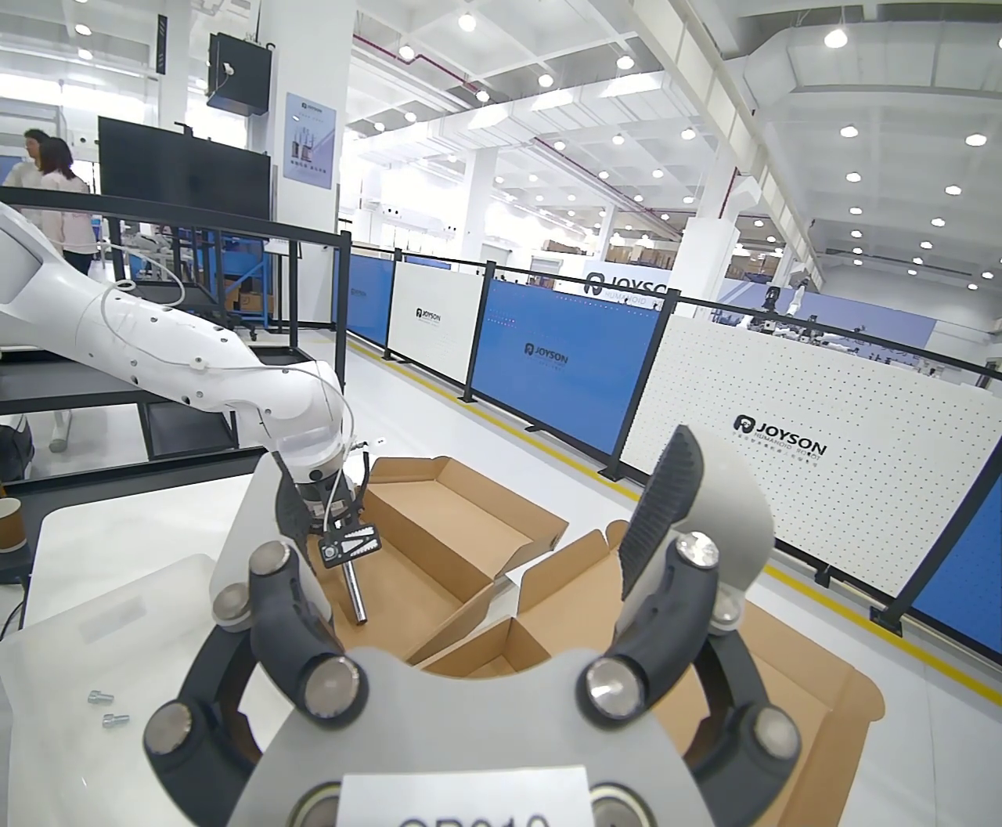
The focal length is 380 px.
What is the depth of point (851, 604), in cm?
139.5
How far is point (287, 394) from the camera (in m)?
0.40
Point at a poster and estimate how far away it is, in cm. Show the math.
Pixel: (311, 124)
Edge pixels: (307, 183), (311, 102)
Span in the image = √((311 − 307)² + (183 − 102)²) = 81 px
Physical span ≈ 54.5 cm
Distance from the camera = focal length × physical span ÷ span in the image = 380 × 54.5 ÷ 81 = 255.7 cm
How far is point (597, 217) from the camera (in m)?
5.69
